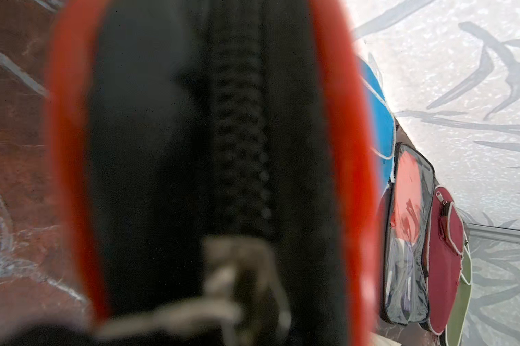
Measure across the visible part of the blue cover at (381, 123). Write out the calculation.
Actual span: about 15.7 cm
Opposite edges: (373, 71), (390, 178)
Apparent span = sqrt((390 - 373)^2 + (178 - 71)^2) = 108 px
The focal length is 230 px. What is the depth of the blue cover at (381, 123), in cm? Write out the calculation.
Distance = focal length * actual span / apparent span = 230 * 15.7 / 108 = 33.4 cm
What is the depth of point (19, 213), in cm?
13.7
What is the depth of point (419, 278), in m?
0.429
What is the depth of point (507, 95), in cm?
37.4
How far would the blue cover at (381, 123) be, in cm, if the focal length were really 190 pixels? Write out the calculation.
Distance = focal length * actual span / apparent span = 190 * 15.7 / 108 = 27.6 cm
